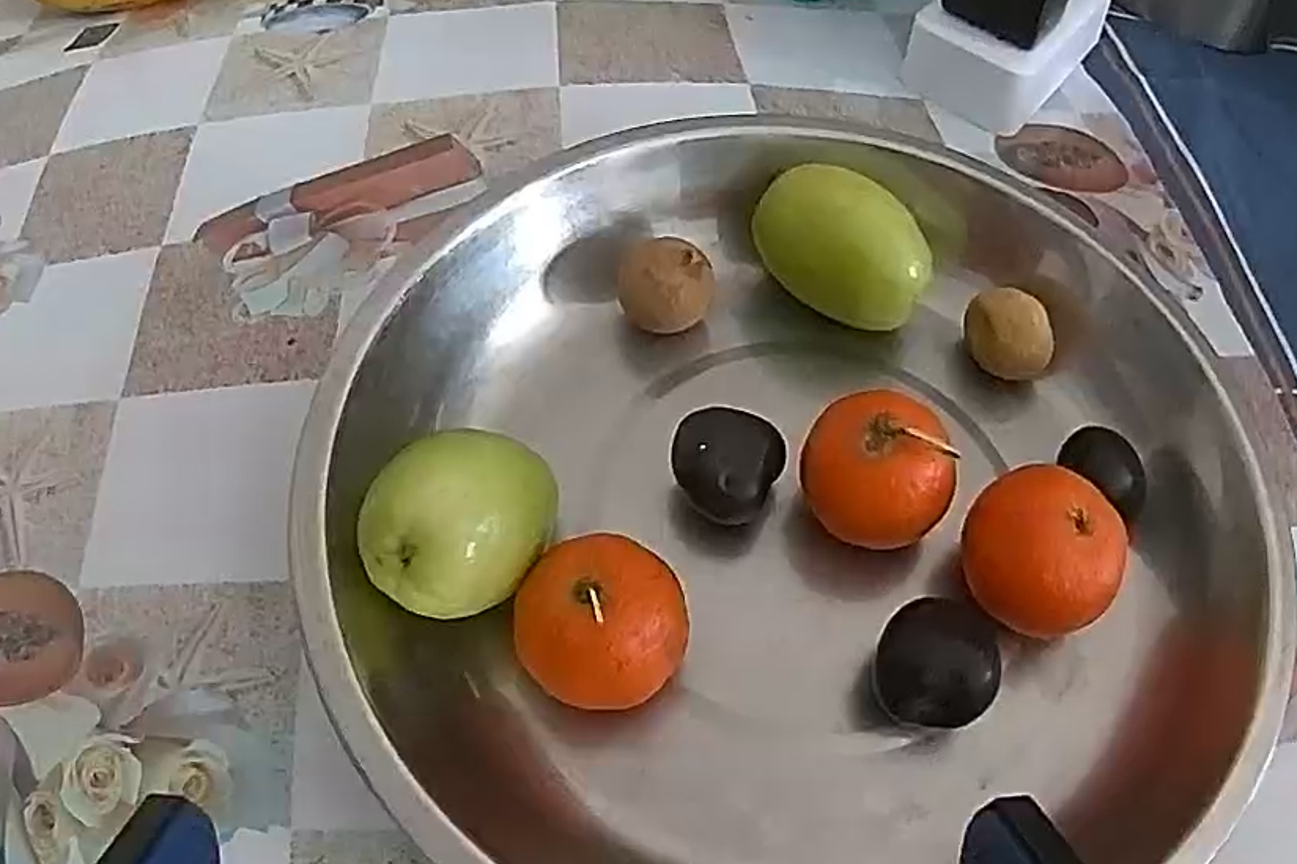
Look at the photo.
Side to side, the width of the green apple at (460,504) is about 0.036 meters.
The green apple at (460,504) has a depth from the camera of 0.192 meters.
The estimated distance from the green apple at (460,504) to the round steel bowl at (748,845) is 0.092 meters.
